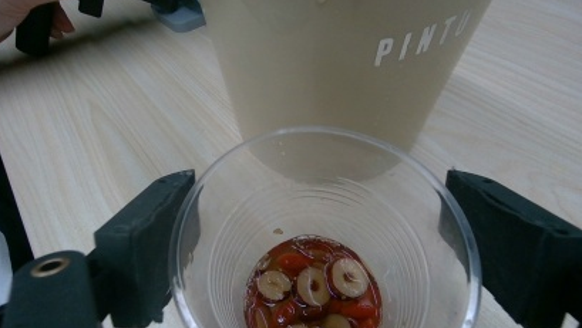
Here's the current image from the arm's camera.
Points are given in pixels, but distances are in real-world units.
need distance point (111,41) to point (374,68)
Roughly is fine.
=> 30 centimetres
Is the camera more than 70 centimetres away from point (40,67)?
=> nope
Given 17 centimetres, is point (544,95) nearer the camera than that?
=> nope
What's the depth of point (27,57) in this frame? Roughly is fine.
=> 30 centimetres
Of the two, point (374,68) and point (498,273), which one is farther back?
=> point (374,68)
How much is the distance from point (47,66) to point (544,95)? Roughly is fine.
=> 43 centimetres
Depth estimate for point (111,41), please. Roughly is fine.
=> 31 centimetres
